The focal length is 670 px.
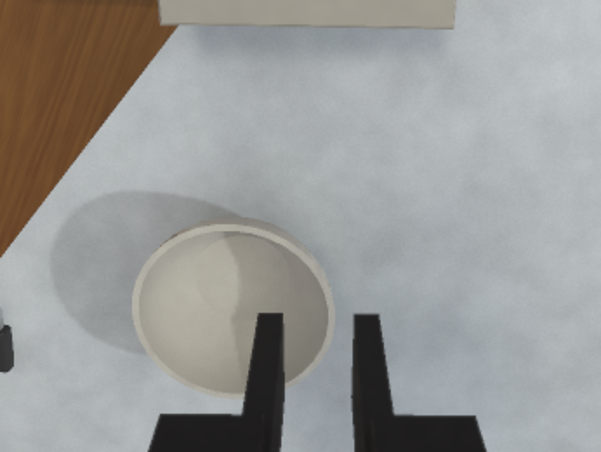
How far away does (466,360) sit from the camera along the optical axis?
0.346m

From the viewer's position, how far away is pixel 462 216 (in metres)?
0.313

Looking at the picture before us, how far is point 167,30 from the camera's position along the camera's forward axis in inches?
11.26

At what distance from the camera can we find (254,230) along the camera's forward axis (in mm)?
280

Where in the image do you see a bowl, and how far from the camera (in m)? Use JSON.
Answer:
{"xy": [223, 303], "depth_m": 0.335}

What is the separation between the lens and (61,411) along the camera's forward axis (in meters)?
0.373

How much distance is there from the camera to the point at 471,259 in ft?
1.058

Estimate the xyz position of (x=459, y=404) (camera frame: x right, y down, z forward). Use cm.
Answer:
(8.5, 9.5, 35.8)

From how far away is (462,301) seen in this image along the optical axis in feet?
1.090

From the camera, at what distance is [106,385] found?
36.4cm

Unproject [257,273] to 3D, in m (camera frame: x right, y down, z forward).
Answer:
(-0.020, 0.023, 0.327)
